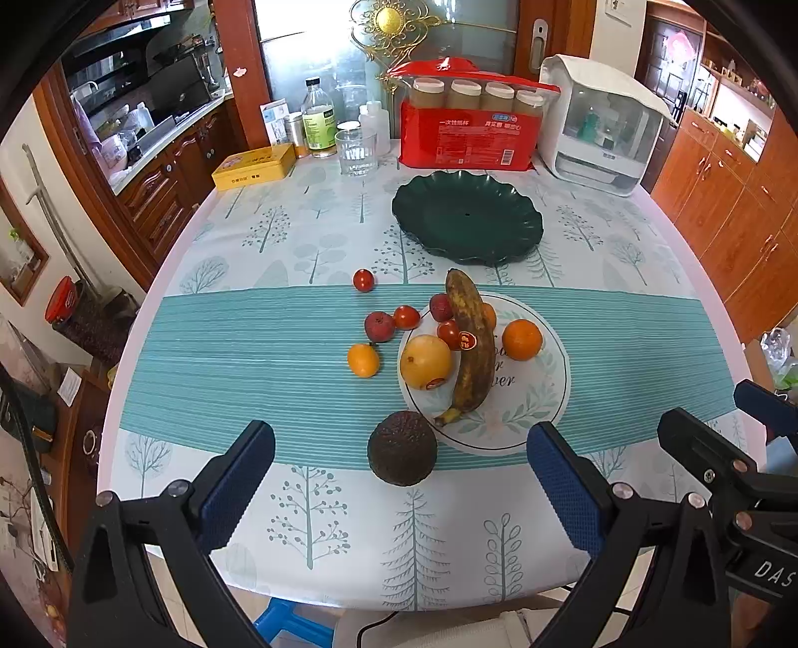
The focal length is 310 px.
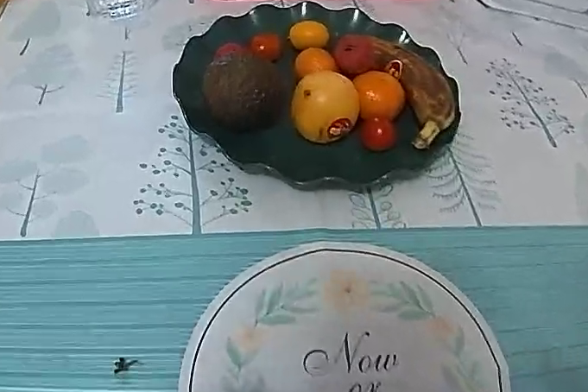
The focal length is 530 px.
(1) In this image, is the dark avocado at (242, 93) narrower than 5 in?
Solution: yep
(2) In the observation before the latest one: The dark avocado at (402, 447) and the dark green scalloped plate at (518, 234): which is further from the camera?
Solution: dark green scalloped plate
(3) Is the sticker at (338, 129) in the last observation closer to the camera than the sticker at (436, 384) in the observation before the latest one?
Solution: nope
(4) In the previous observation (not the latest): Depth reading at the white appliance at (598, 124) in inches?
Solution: 16.8
